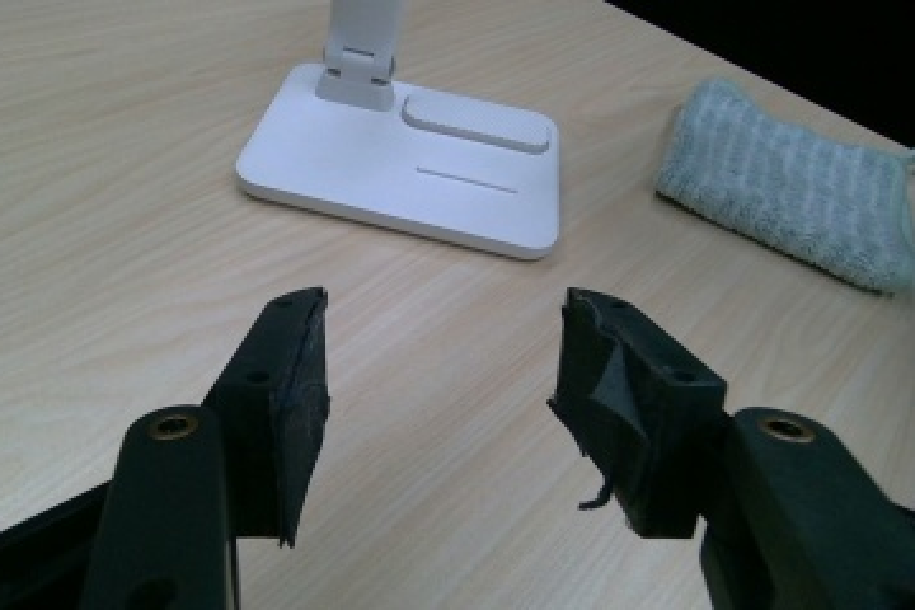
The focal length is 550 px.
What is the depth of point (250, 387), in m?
0.072
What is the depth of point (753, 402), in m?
0.248
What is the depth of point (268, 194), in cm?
27.9
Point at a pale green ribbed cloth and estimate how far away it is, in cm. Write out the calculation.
Pixel: (794, 191)
Edges: (668, 143), (910, 223)
Apparent span = sqrt((910 - 668)^2 + (223 - 143)^2) = 255 px
Actual span ≈ 15.3 cm
Distance from the camera = focal length * actual span / apparent span = 550 * 15.3 / 255 = 33.0 cm
